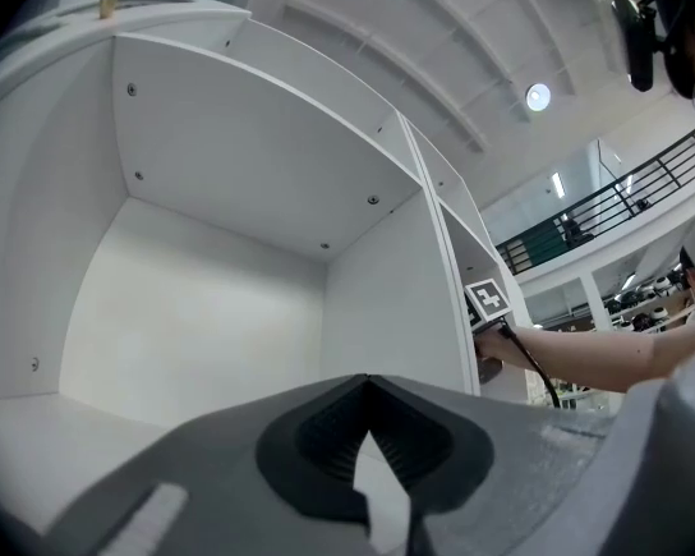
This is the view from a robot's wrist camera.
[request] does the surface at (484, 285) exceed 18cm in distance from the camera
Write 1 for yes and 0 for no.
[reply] 1
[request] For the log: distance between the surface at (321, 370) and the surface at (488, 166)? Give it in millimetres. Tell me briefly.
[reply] Measured point to point, the surface at (321, 370) and the surface at (488, 166) are 4515mm apart.
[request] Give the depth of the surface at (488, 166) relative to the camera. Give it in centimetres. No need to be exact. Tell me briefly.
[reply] The estimated depth of the surface at (488, 166) from the camera is 292cm.
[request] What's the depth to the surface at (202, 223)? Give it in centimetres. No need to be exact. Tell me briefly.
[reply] From the lens, the surface at (202, 223) is about 27cm away.
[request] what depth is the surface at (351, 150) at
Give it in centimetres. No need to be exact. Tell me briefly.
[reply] In this image, the depth of the surface at (351, 150) is roughly 18cm.
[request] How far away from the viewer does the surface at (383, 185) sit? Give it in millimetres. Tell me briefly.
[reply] The surface at (383, 185) has a depth from the camera of 217mm.
